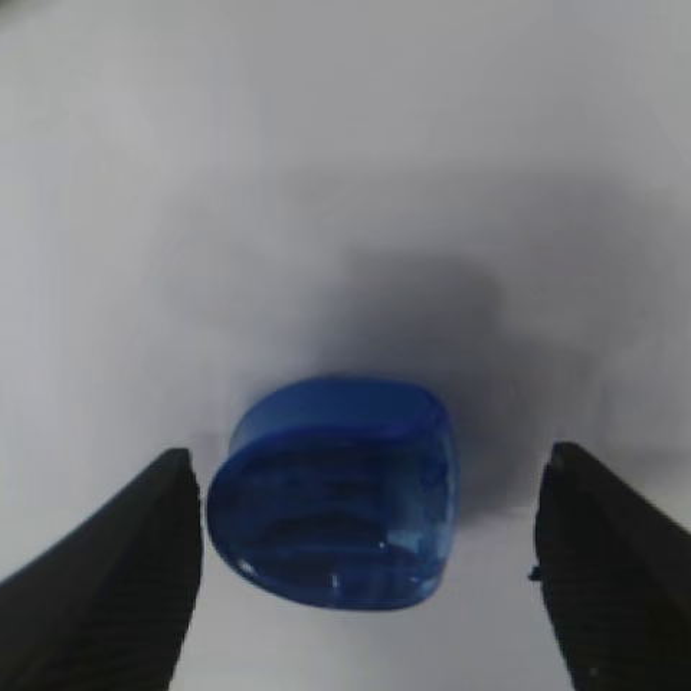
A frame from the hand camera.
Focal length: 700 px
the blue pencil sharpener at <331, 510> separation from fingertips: 0.9 cm
